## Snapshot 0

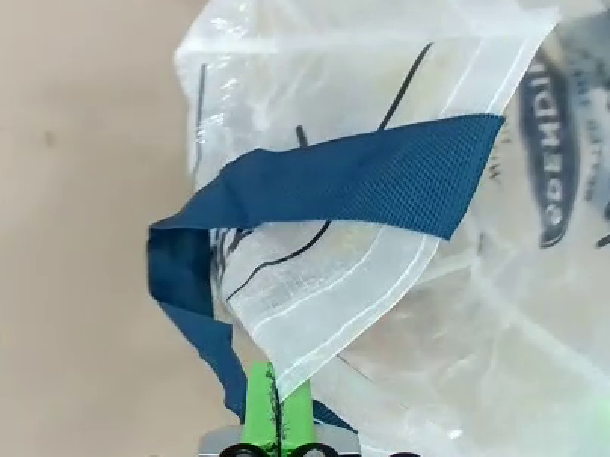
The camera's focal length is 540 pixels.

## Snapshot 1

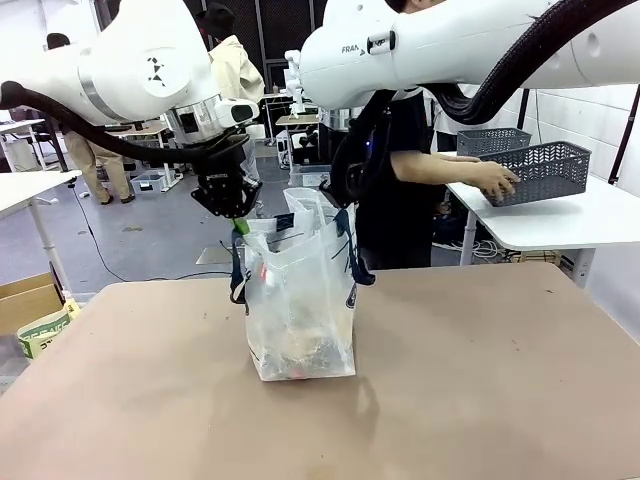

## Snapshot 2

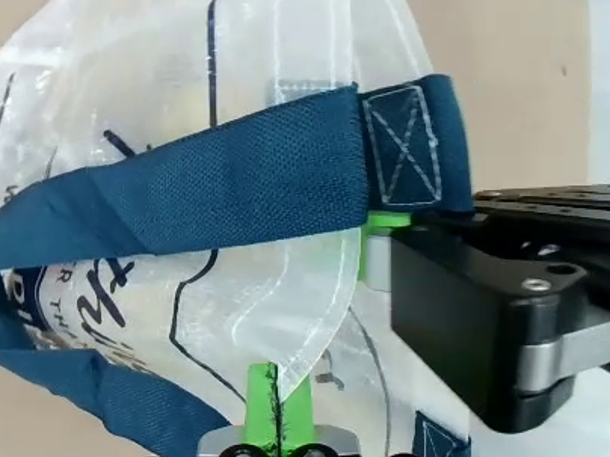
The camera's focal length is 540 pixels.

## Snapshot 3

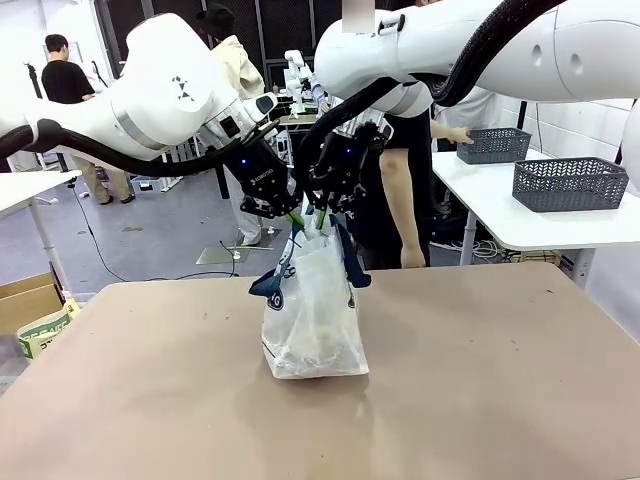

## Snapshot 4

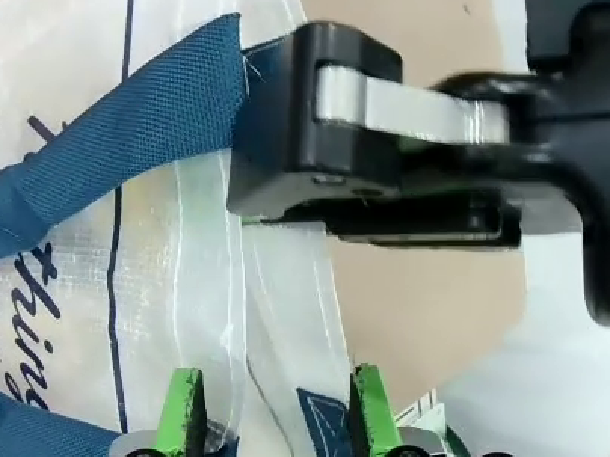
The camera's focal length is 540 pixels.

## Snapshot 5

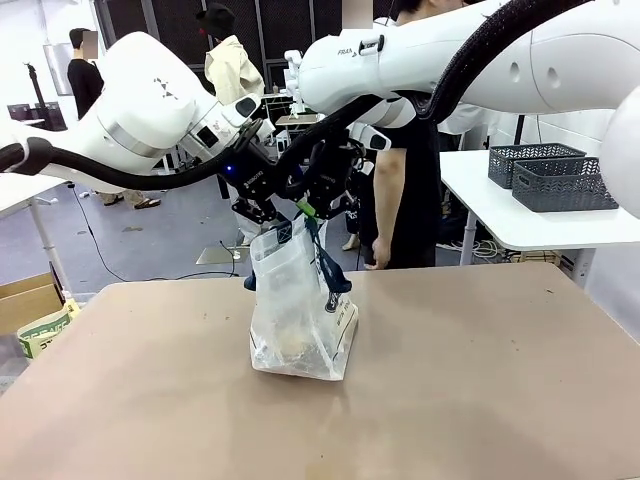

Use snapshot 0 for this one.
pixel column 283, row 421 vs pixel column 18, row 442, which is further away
Pixel column 18, row 442 is deeper.
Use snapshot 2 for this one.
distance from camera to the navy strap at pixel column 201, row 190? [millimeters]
About 152 mm from the camera.
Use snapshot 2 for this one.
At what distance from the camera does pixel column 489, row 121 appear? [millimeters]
574 mm or so.
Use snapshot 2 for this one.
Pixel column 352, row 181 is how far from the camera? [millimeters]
About 133 mm from the camera.
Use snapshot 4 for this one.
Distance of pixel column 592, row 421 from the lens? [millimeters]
928 mm or so.
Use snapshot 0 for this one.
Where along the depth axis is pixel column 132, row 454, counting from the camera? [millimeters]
Close to 432 mm.
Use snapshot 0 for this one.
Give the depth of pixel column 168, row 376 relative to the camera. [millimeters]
I'd estimate 426 mm.
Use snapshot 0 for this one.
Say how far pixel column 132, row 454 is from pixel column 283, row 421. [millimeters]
approx 373 mm
